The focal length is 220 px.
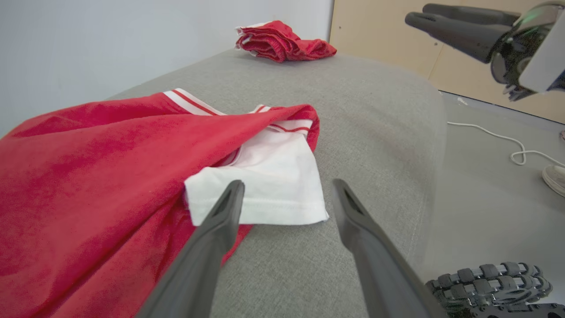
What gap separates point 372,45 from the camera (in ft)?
3.89

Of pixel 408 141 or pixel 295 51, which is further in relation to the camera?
pixel 295 51

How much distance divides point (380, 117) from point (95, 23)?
0.56 meters

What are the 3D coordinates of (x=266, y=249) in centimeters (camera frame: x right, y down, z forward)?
(-1.0, 7.3, 16.5)

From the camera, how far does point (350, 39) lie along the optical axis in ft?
4.03

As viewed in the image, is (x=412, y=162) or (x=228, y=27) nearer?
(x=412, y=162)

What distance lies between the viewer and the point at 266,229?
6.95 inches

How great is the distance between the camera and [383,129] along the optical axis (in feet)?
0.95

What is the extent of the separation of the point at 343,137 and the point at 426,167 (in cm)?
9.8

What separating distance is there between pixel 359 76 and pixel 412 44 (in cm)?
89.7

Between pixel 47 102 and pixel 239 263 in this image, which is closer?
pixel 239 263

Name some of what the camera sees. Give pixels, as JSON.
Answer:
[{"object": "shoe", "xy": [555, 179]}, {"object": "white cable", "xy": [521, 148]}]

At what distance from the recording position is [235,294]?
5.61 inches

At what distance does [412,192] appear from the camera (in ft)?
0.70

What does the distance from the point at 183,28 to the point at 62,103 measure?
0.32m

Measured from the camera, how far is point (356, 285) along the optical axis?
15.0 centimetres

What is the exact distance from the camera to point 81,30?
0.39m

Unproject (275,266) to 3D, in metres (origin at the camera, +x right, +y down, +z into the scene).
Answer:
(-0.004, 0.082, 0.157)
